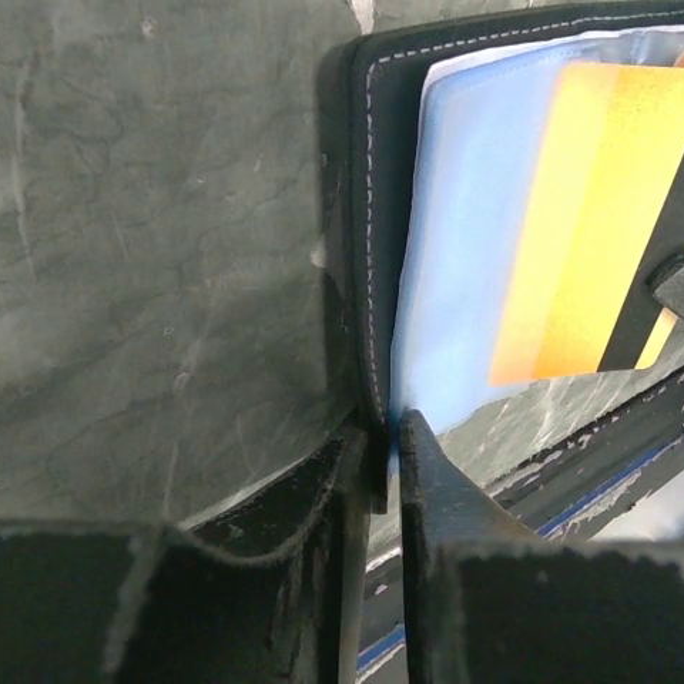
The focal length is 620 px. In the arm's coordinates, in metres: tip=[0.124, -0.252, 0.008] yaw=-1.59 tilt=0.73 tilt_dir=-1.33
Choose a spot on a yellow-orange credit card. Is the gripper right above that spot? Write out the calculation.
Yellow-orange credit card: pixel (659, 128)
Going straight down, the gripper lands at: (374, 407)
Gap right in the picture ≈ 0.066 m
Gap up in the picture ≈ 0.059 m
Picture right, in the arm's axes = (cos(yaw), sin(yaw)) = (cos(-1.59), sin(-1.59)) = (-0.019, -1.000)
Picture up, in the arm's axes = (-sin(yaw), cos(yaw)) = (1.000, -0.019)
Move = gap right × picture right + gap up × picture up = 0.066 × (-0.019, -1.000) + 0.059 × (1.000, -0.019) = (0.058, -0.067) m
Goal = tip + move = (0.124, -0.252) + (0.058, -0.067) = (0.182, -0.319) m
Length of the move = √(0.058² + (-0.067)²) = 0.089 m
Lined up (within 0.02 m)? 0.089 ≥ 0.02, so no
